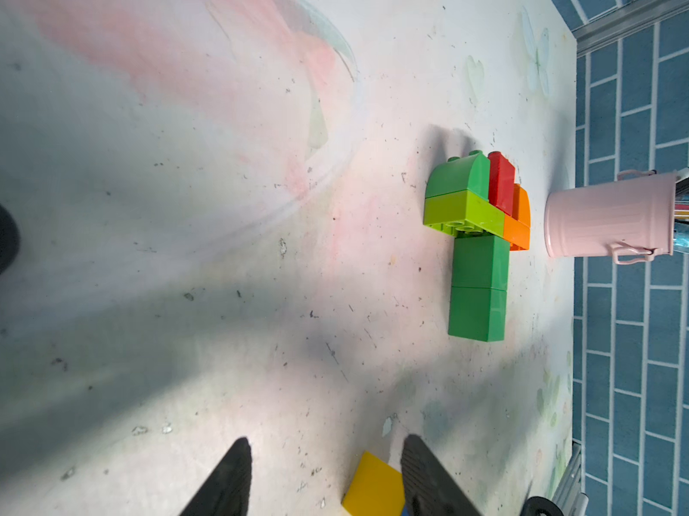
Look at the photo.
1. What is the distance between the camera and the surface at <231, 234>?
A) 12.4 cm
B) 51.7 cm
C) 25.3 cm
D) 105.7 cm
A
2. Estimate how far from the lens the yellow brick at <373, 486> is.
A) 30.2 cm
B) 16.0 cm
B
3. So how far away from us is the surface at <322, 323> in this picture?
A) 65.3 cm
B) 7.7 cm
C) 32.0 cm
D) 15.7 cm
D
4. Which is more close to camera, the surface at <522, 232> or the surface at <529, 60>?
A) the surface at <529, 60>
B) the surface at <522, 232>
B
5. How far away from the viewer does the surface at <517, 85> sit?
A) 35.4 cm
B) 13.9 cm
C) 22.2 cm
A
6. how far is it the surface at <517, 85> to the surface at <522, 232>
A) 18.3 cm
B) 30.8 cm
A
